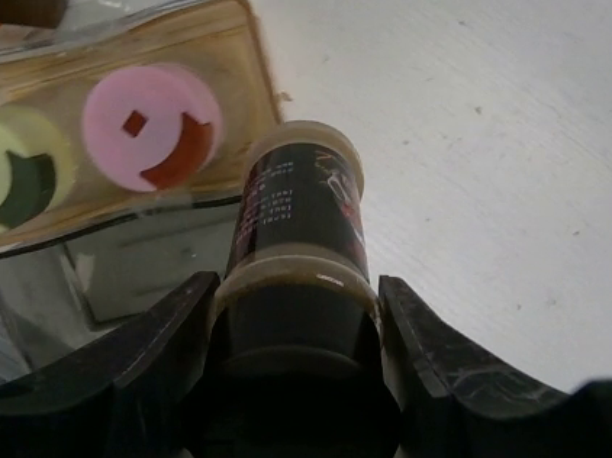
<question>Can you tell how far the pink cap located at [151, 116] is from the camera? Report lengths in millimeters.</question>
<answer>roughly 209 mm</answer>
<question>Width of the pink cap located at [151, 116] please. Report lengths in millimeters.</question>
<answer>roughly 52 mm</answer>
